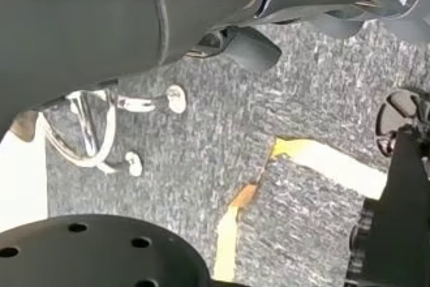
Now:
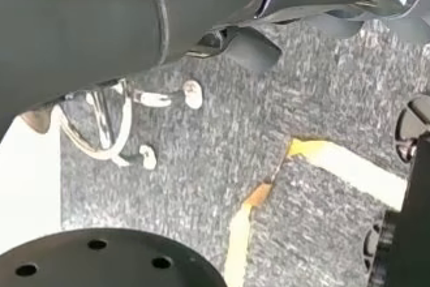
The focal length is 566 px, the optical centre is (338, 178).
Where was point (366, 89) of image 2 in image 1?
[346, 86]
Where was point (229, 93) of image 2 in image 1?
[212, 96]
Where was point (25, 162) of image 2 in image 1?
[12, 174]
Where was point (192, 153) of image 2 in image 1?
[177, 157]
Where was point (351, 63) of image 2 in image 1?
[330, 61]
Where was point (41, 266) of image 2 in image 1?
[22, 248]
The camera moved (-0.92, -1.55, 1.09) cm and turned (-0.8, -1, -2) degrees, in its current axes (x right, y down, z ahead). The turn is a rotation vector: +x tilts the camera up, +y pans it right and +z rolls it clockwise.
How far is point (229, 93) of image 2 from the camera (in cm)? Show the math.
Match in image 1: (212, 96)
Lens distortion: small
With the camera's turn undone = (212, 96) rotated by (0.8, 1, 2) degrees = (225, 84)
Shift in y = 84 - 93 = -9 px, too small to triangulate
Depth by eye: about 92.6 cm
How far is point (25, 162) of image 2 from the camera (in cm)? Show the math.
Match in image 1: (12, 174)
Lens distortion: small
With the camera's turn undone = (12, 174) rotated by (0.8, 1, 2) degrees = (25, 155)
Shift in y = 155 - 162 = -7 px, too small to triangulate
Depth by eye: about 128.2 cm
